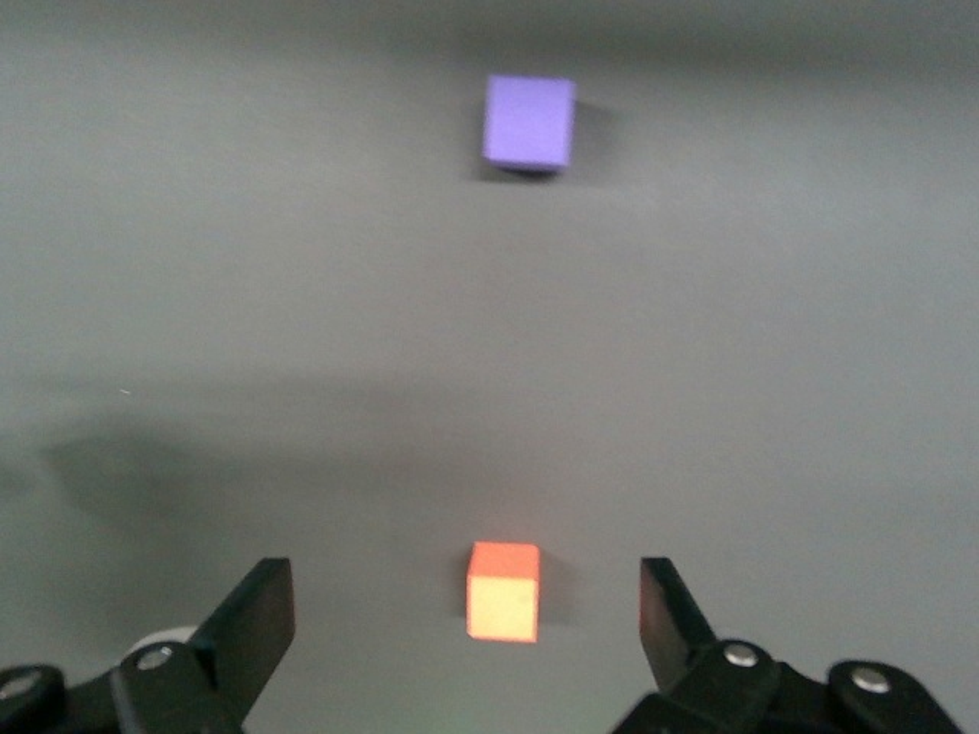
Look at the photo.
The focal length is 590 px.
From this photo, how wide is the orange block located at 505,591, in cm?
I'd put it at 7 cm.

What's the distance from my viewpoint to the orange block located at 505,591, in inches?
Looks like 21 in.

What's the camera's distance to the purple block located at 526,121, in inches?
Maybe 18 in.

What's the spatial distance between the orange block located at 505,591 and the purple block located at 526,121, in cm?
About 40 cm, straight-line.

